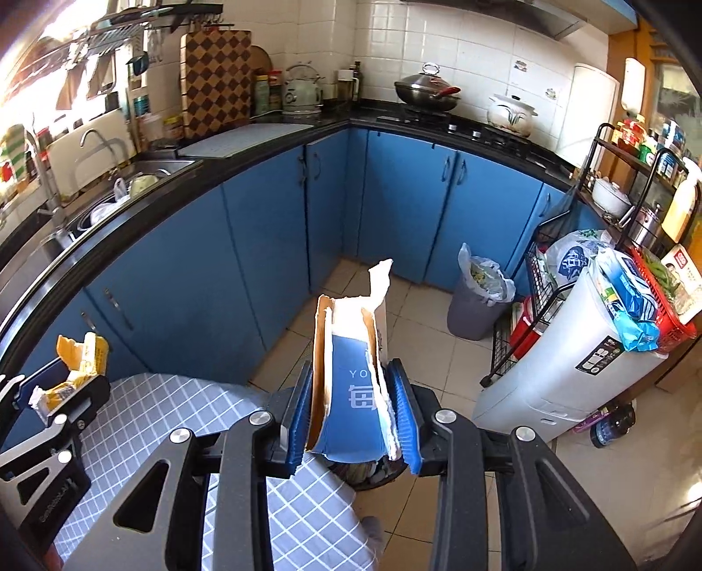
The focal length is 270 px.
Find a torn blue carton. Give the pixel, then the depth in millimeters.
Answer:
(351, 395), 102 millimeters

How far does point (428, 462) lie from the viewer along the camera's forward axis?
2.42 inches

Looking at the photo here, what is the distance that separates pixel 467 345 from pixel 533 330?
442mm

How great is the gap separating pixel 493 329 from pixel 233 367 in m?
1.089

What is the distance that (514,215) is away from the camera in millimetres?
943

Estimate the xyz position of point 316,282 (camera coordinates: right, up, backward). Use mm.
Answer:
(-159, 76, -1259)

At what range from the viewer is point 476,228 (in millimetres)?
1060

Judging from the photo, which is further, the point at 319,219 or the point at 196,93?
the point at 319,219

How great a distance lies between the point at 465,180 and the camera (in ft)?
3.101

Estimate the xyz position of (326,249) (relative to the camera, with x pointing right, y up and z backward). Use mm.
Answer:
(-115, 226, -1242)

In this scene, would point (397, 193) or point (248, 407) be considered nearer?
point (248, 407)

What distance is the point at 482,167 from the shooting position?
879mm

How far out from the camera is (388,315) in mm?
1276

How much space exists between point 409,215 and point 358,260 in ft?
1.389

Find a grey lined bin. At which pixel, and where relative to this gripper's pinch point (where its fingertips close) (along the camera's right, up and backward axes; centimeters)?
(478, 302), offset (51.6, 1.8, -88.4)

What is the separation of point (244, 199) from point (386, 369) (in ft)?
2.123

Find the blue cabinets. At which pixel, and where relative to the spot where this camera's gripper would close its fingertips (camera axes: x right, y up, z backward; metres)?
[184, 286], offset (-0.377, 0.064, -0.397)

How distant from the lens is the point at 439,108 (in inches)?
37.66

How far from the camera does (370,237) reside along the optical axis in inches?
52.55

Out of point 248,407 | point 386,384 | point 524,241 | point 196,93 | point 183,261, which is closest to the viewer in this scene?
point 386,384
